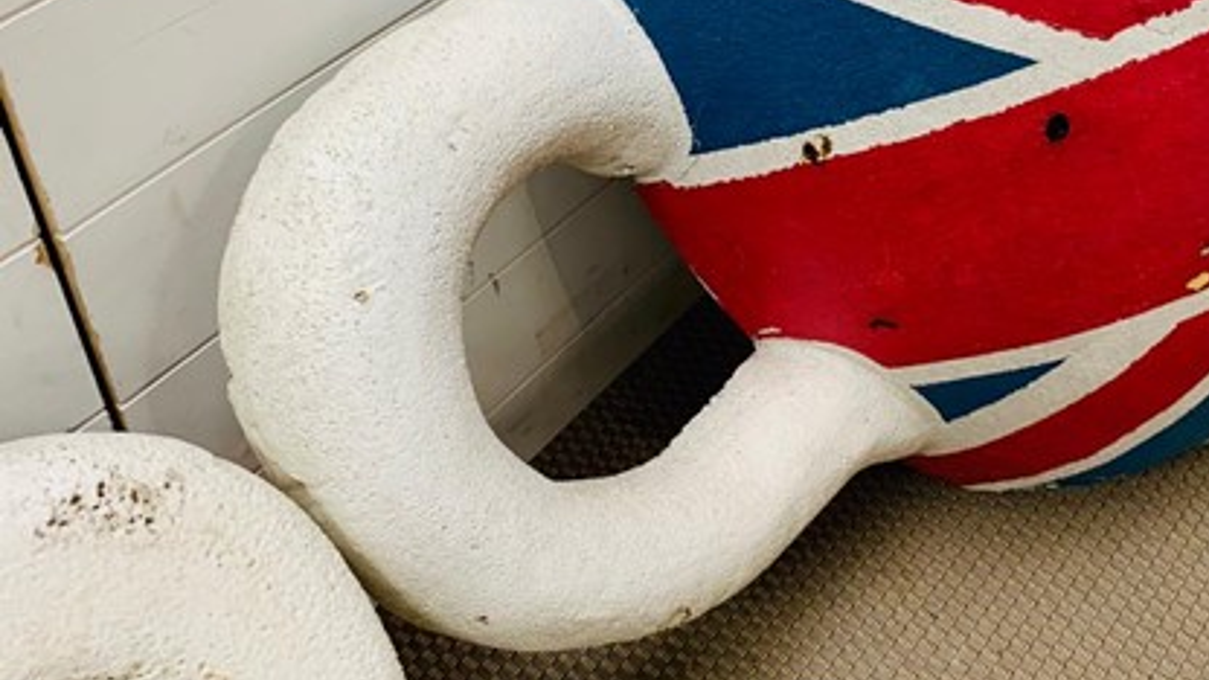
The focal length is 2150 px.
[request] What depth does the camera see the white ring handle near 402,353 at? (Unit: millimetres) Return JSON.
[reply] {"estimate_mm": 1165}
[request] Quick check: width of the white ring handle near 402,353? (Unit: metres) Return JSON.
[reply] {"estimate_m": 0.296}
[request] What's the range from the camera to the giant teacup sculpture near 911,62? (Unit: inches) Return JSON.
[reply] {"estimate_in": 50.4}
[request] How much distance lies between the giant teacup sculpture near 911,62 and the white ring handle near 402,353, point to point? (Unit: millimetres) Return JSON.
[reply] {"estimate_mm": 346}
